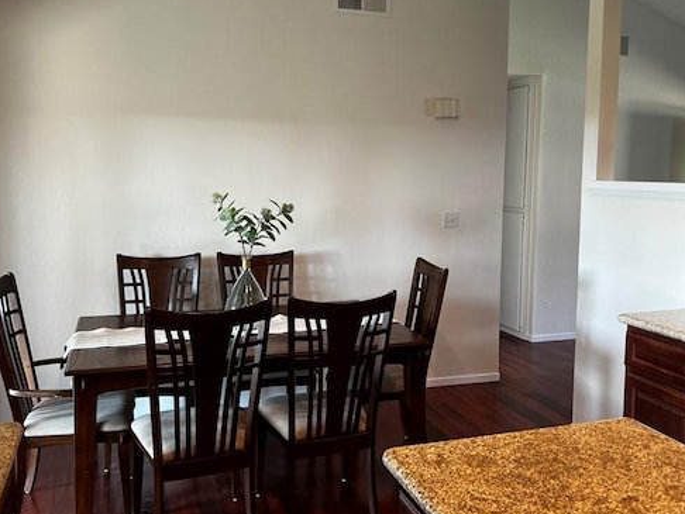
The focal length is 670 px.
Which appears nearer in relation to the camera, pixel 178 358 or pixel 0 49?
pixel 178 358

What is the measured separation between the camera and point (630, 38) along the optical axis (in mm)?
5624

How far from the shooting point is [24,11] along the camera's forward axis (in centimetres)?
371

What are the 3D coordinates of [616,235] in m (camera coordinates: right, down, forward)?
(1.41, -0.11, 3.40)

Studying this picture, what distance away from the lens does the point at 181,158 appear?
402 centimetres

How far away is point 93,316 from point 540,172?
366 cm

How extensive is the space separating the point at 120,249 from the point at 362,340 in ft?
6.24

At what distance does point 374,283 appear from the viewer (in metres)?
4.46

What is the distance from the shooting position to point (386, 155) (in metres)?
4.37

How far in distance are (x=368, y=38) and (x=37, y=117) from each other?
2.02 meters

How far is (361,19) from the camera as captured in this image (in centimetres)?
422

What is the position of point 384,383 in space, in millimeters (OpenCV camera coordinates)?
(207, 623, 3336)

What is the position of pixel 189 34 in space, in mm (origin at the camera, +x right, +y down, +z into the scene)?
(-898, -1312, 3954)

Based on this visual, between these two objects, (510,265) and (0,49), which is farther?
(510,265)

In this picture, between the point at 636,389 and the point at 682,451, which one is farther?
the point at 636,389

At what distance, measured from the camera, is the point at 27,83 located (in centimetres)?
377

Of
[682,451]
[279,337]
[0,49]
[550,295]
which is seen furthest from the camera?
[550,295]

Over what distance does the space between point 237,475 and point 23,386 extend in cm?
103

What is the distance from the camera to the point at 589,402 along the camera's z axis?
366 cm

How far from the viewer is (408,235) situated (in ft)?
14.7

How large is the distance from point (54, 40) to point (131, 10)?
17.9 inches

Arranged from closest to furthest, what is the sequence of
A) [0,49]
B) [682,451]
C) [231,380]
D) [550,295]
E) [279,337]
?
[682,451], [231,380], [279,337], [0,49], [550,295]

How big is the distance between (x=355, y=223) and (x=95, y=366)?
208cm
